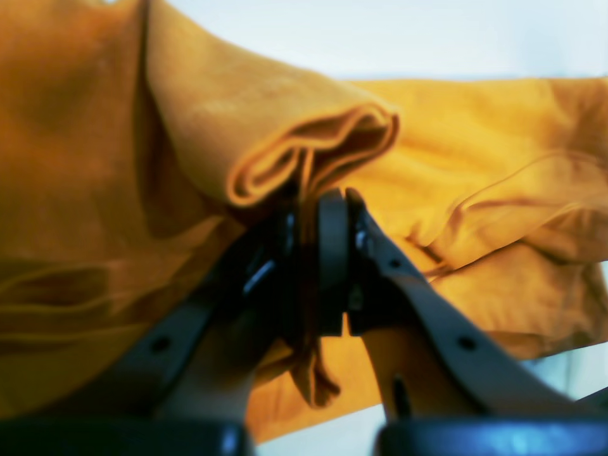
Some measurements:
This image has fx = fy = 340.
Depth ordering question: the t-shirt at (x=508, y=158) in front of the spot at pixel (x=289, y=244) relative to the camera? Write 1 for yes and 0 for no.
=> 0
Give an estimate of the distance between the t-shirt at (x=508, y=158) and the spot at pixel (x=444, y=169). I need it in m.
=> Around 0.053 metres.
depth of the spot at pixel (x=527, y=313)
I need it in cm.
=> That's 22.4 centimetres.
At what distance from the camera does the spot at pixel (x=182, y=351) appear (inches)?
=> The camera is 2.4 inches from the spot at pixel (x=182, y=351).
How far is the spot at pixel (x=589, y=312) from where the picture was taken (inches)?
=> Depth: 9.9 inches.
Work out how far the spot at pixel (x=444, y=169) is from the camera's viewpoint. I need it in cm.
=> Roughly 19.2 centimetres.
